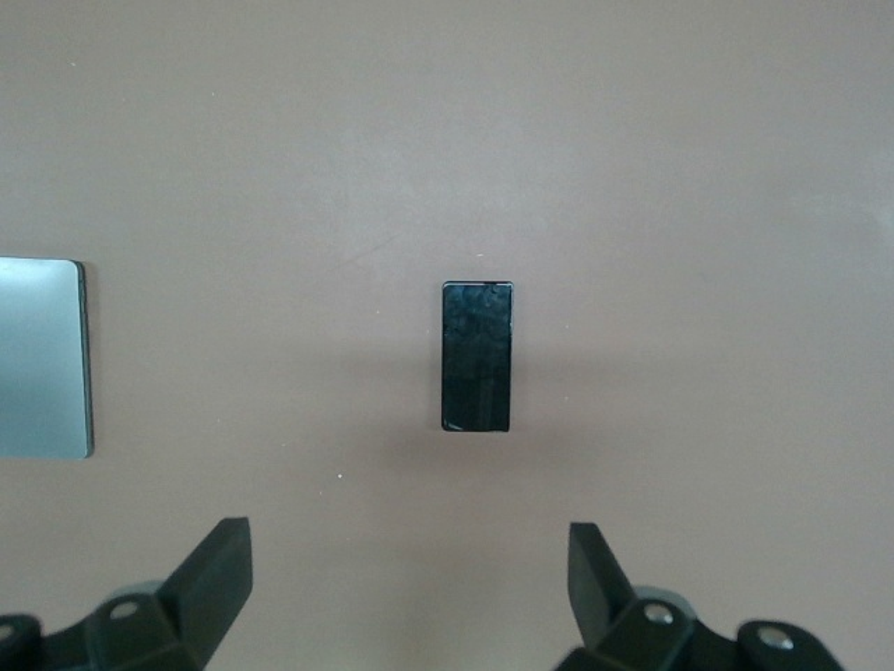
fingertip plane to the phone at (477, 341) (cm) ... 39.5
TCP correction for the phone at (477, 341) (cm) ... right by 4.2 / up by 1.0
